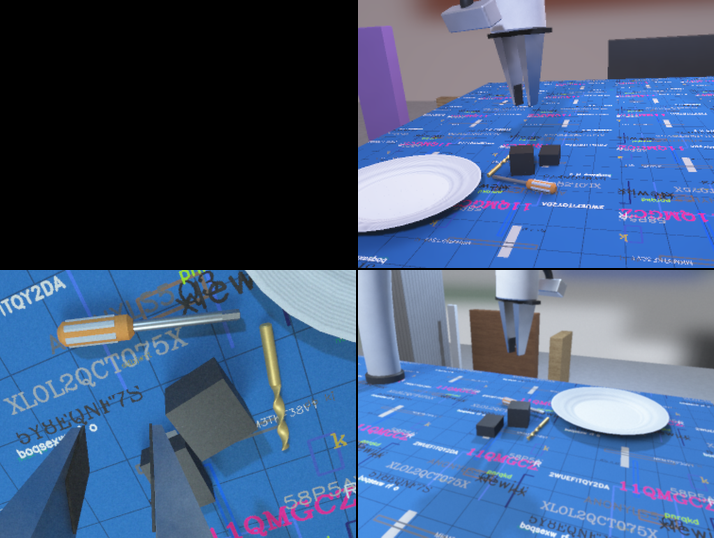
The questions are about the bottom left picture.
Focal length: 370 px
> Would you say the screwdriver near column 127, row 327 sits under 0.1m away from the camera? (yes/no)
No
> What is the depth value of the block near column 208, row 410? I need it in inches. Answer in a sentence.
Seen from the camera, the block near column 208, row 410 lies at a depth of 7.9in.
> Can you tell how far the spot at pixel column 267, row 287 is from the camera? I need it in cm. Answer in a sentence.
The spot at pixel column 267, row 287 sits 19.4cm from the camera.
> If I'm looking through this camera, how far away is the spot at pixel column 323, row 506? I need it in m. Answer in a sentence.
The distance between the lens and the spot at pixel column 323, row 506 is 0.278m.
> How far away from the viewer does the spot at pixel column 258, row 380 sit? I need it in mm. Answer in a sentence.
The spot at pixel column 258, row 380 appears at a camera distance of 235mm.
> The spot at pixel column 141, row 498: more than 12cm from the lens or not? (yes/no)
Yes
